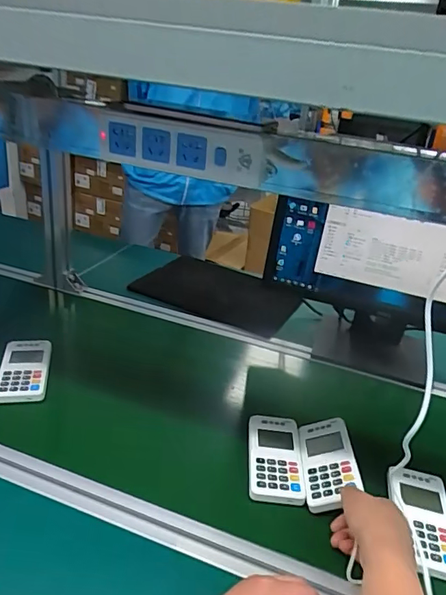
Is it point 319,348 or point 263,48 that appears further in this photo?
point 319,348

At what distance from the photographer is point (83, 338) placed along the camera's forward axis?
1000 mm

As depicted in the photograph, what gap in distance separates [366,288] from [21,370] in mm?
619

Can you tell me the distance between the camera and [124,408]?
2.372 feet

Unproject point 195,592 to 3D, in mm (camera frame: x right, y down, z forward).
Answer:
(-29, 312, 485)

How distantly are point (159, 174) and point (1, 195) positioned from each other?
72.2 cm

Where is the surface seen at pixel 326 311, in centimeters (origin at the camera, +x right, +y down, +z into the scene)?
(23.3, 3.1, 103.1)

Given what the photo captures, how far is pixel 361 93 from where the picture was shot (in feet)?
1.386

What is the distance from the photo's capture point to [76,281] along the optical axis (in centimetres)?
100.7

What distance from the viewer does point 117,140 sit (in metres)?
0.513

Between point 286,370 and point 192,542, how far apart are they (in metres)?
0.463

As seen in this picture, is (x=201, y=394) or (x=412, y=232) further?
(x=201, y=394)

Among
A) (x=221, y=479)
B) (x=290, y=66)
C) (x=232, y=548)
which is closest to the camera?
(x=290, y=66)

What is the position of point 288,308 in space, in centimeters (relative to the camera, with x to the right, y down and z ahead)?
(14.9, 2.6, 104.6)

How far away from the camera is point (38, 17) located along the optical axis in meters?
0.386

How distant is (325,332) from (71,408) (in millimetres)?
566

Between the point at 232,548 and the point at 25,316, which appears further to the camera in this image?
the point at 25,316

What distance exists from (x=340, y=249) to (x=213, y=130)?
43.8cm

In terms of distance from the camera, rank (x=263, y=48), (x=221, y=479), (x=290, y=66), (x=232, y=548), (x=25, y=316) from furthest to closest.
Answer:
(x=25, y=316) → (x=221, y=479) → (x=232, y=548) → (x=290, y=66) → (x=263, y=48)

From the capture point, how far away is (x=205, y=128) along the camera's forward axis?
1.586ft

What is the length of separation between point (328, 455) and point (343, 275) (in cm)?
36.8

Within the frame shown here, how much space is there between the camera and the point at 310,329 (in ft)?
3.409

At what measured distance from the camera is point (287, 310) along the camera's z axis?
1.045 meters
